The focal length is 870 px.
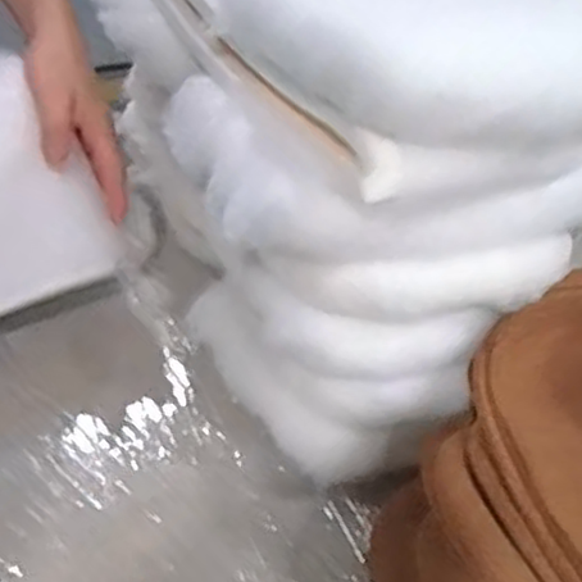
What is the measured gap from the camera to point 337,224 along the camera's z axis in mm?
555

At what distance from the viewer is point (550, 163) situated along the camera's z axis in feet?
1.833

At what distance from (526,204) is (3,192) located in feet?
1.358

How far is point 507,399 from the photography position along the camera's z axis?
632 millimetres

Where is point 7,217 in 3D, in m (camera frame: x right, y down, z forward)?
(-0.232, -0.059, 0.726)

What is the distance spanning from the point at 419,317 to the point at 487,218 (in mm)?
84

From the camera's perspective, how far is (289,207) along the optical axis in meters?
0.550

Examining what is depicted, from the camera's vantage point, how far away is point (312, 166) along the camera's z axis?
0.555 meters

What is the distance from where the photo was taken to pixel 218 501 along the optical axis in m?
0.674

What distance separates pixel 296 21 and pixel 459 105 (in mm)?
112

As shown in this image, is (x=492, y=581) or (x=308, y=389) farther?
(x=308, y=389)

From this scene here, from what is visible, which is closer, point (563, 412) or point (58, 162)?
point (563, 412)

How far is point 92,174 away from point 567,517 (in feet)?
1.546

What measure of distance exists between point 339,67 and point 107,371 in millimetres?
440

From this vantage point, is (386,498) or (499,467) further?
(386,498)

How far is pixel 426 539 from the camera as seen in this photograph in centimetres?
59.7

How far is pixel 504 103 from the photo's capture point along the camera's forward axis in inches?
18.89

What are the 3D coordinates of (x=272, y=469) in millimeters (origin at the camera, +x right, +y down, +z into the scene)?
(-15, 143, 686)

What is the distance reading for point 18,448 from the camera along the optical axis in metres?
0.734

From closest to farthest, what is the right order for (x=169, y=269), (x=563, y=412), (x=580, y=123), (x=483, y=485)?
(x=580, y=123) < (x=483, y=485) < (x=563, y=412) < (x=169, y=269)

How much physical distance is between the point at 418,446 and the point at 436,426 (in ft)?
0.071

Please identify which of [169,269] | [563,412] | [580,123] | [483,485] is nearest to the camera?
[580,123]

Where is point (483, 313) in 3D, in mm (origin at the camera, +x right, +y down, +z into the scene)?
(144, 17, 639)
